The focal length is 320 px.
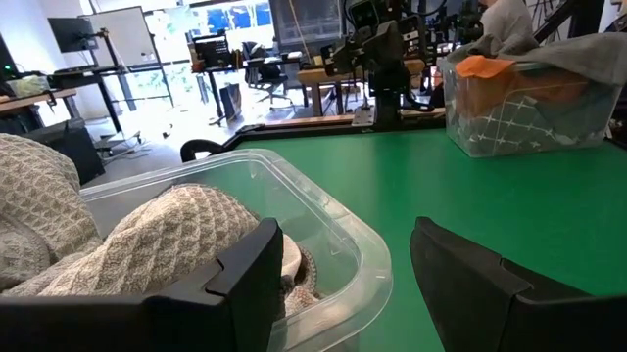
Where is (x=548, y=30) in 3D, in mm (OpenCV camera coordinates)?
(648, -415, 876)

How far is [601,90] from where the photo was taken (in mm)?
475

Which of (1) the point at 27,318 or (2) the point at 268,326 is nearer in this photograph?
(1) the point at 27,318

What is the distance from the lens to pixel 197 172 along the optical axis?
0.26 m

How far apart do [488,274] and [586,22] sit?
1115mm

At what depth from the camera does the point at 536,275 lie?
0.07 metres

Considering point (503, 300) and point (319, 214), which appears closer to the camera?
point (503, 300)

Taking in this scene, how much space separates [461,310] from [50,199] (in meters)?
0.21

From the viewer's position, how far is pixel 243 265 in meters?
0.07

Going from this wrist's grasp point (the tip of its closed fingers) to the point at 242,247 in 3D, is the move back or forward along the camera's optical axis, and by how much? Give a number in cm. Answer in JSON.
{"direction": "back", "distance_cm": 2.9}

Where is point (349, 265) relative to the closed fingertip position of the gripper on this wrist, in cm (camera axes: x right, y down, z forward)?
(0.6, 2.3, 4.6)

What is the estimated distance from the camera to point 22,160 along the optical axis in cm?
17.4

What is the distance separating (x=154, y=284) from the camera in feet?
0.40

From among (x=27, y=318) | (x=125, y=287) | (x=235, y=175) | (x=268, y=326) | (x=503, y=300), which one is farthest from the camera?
(x=235, y=175)

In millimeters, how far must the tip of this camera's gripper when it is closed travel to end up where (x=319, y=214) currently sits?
69

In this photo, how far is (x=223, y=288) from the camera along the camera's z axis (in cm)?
6.0

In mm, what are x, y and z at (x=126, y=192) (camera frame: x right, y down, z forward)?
(-144, 10, 239)

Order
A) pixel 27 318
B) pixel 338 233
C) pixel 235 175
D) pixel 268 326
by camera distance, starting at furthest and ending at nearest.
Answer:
pixel 235 175, pixel 338 233, pixel 268 326, pixel 27 318

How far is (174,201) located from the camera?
0.14 metres

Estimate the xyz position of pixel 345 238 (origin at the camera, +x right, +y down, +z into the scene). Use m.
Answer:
(0.014, 0.029, 0.158)

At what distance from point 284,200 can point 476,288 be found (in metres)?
0.17

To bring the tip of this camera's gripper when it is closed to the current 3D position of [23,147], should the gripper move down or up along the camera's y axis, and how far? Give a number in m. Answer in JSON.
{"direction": "up", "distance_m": 0.037}

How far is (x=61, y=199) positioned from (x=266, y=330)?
165mm

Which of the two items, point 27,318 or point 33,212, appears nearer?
point 27,318

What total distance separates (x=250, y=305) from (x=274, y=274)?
20mm

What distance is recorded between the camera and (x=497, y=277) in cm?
6.5
